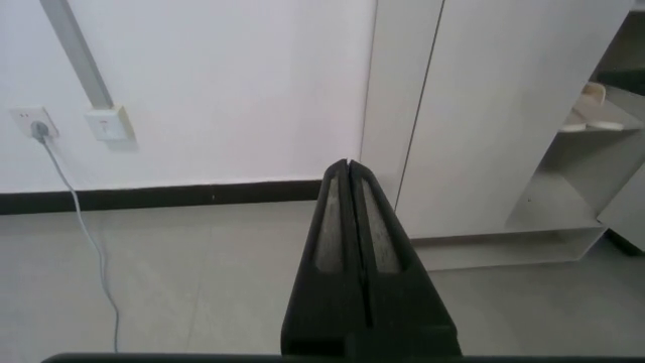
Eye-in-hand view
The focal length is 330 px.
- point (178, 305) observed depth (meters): 0.640
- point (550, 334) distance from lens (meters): 0.624
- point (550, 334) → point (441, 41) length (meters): 0.604
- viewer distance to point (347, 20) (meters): 0.576
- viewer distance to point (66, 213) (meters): 0.767
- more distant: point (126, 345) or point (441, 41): point (126, 345)
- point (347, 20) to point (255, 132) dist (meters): 0.285
